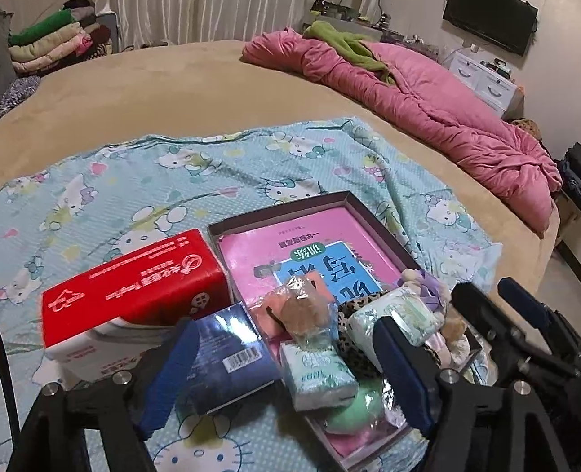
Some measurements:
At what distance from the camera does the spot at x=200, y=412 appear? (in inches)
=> 6.4 in
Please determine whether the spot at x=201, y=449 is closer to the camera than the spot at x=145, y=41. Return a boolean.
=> true
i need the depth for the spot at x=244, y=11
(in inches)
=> 82.7 in
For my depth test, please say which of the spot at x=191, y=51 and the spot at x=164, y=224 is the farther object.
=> the spot at x=191, y=51
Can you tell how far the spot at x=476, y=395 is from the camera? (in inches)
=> 2.3 in
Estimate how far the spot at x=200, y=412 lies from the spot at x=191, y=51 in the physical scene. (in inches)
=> 57.4 in
